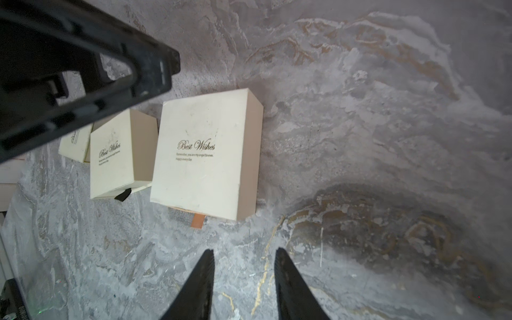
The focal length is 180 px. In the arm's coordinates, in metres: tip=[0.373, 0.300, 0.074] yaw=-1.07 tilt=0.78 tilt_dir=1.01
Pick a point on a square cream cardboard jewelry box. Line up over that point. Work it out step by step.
Square cream cardboard jewelry box: pixel (207, 162)
Where the gripper would land: (277, 237)
Offset right in the picture ≈ -0.045 m
Offset up in the picture ≈ 0.055 m
Picture right, in the arm's axes = (cos(yaw), sin(yaw)) = (cos(-1.07), sin(-1.07)) = (0.480, -0.877)
Picture up, in the arm's axes = (-sin(yaw), cos(yaw)) = (0.877, 0.480)
Move = offset right × picture right + offset up × picture up = -0.045 × (0.480, -0.877) + 0.055 × (0.877, 0.480) = (0.027, 0.066) m
Target = tip + move = (0.373, 0.300) + (0.027, 0.066) = (0.400, 0.366) m
Length of the move = √(0.027² + 0.066²) = 0.071 m
Already lined up (within 0.02 m)? 0.071 ≥ 0.02, so no
